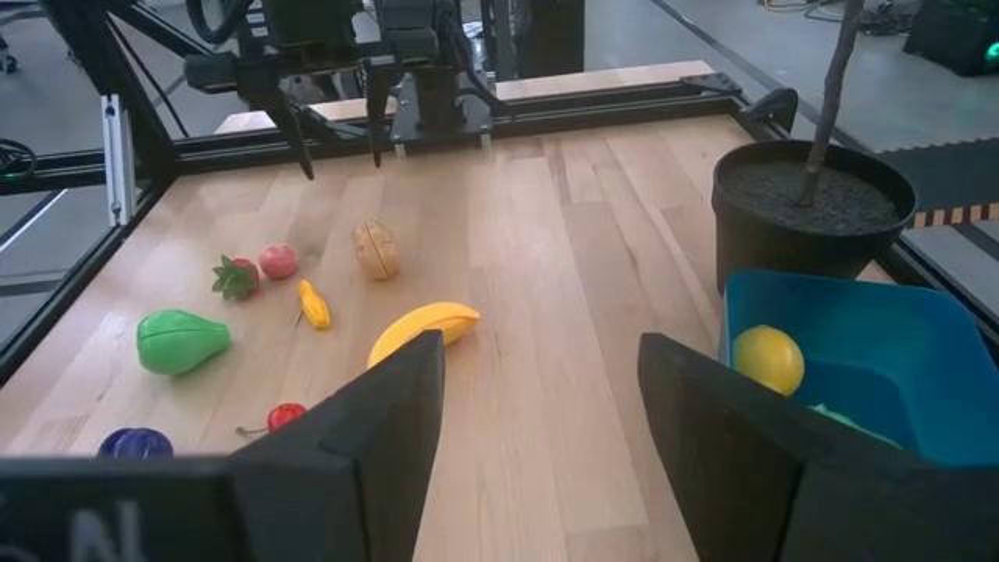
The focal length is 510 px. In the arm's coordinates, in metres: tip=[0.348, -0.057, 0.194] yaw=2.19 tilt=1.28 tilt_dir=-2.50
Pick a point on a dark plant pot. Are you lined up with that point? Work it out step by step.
Dark plant pot: pixel (757, 244)
Going straight down, the gripper lands: below the picture
Offset right in the picture ≈ 0.147 m
Offset up in the picture ≈ 0.196 m
Picture right, in the arm's axes = (cos(yaw), sin(yaw)) = (cos(2.19), sin(2.19)) = (-0.580, 0.814)
Picture up, in the arm's axes = (-sin(yaw), cos(yaw)) = (-0.814, -0.580)
Move = offset right × picture right + offset up × picture up = 0.147 × (-0.580, 0.814) + 0.196 × (-0.814, -0.580) = (-0.245, 0.006) m
Target = tip + move = (0.348, -0.057) + (-0.245, 0.006) = (0.103, -0.051) m
Distance to move = √((-0.245)² + 0.006²) = 0.245 m
Lined up (within 0.02 m)? 0.245 ≥ 0.02, so no
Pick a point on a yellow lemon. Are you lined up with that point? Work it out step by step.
Yellow lemon: pixel (768, 353)
Going straight down, the gripper lands: below the picture
Offset right in the picture ≈ 0.141 m
Offset up in the picture ≈ 0.140 m
Picture right, in the arm's axes = (cos(yaw), sin(yaw)) = (cos(2.19), sin(2.19)) = (-0.580, 0.814)
Picture up, in the arm's axes = (-sin(yaw), cos(yaw)) = (-0.814, -0.580)
Move = offset right × picture right + offset up × picture up = 0.141 × (-0.580, 0.814) + 0.140 × (-0.814, -0.580) = (-0.196, 0.034) m
Target = tip + move = (0.348, -0.057) + (-0.196, 0.034) = (0.152, -0.023) m
Distance to move = √((-0.196)² + 0.034²) = 0.199 m
Lined up (within 0.02 m)? 0.199 ≥ 0.02, so no
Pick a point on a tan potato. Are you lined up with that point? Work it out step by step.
Tan potato: pixel (376, 248)
Going straight down, the gripper lands: below the picture
Offset right in the picture ≈ -0.128 m
Offset up in the picture ≈ 0.287 m
Picture right, in the arm's axes = (cos(yaw), sin(yaw)) = (cos(2.19), sin(2.19)) = (-0.580, 0.814)
Picture up, in the arm's axes = (-sin(yaw), cos(yaw)) = (-0.814, -0.580)
Move = offset right × picture right + offset up × picture up = -0.128 × (-0.580, 0.814) + 0.287 × (-0.814, -0.580) = (-0.159, -0.271) m
Target = tip + move = (0.348, -0.057) + (-0.159, -0.271) = (0.189, -0.328) m
Distance to move = √((-0.159)² + (-0.271)²) = 0.314 m
Lined up (within 0.02 m)? 0.314 ≥ 0.02, so no
